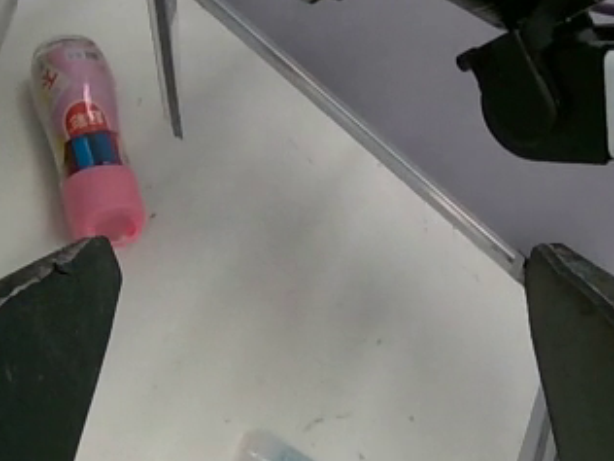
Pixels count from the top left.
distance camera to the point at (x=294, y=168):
57.3cm
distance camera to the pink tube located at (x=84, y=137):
44.2cm
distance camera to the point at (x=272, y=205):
54.2cm
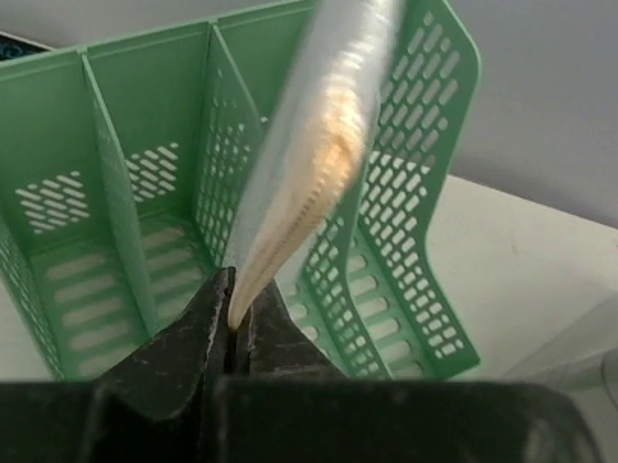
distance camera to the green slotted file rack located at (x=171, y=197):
54.8cm
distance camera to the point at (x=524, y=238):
68.3cm
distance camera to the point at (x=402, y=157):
51.7cm
